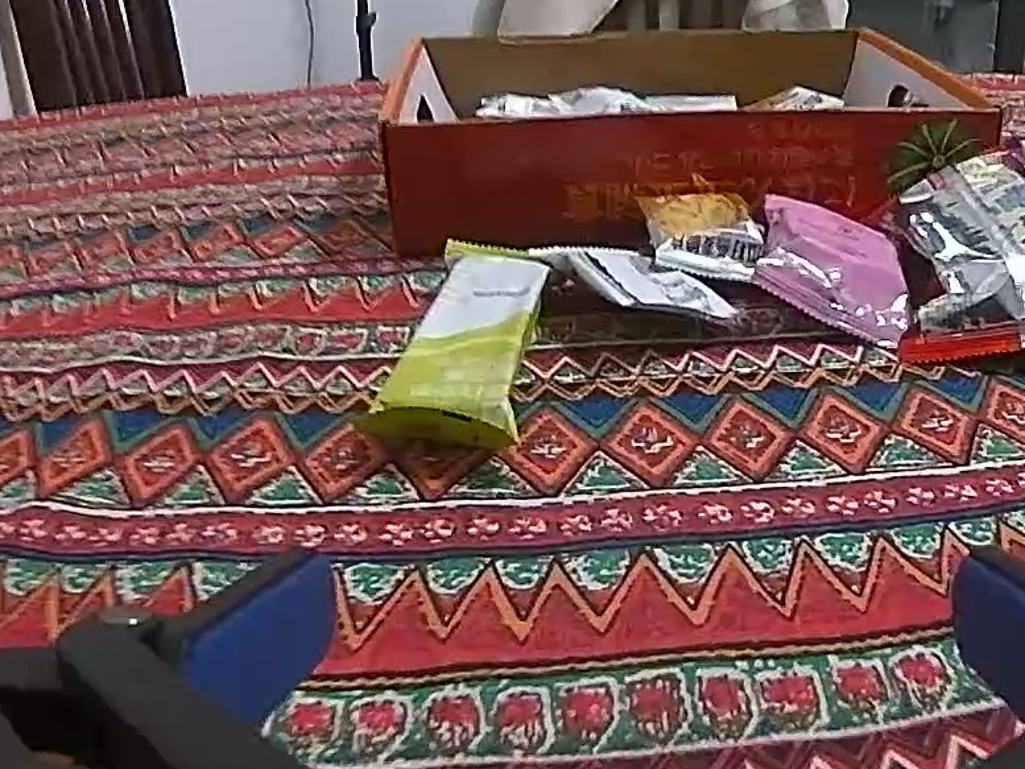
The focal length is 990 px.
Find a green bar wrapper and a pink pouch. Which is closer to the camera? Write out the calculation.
Green bar wrapper: at (462, 346), depth ≈ 36.3 cm
Pink pouch: at (831, 267), depth ≈ 40.5 cm
Depths: 36.3 < 40.5
Closer to the camera: green bar wrapper
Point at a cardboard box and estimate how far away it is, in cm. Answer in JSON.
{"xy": [689, 173], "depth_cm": 48.6}
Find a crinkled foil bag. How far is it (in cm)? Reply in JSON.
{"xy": [983, 261], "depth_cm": 39.4}
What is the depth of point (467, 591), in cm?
27.4
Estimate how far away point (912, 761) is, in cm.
21.9
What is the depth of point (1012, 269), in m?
0.387
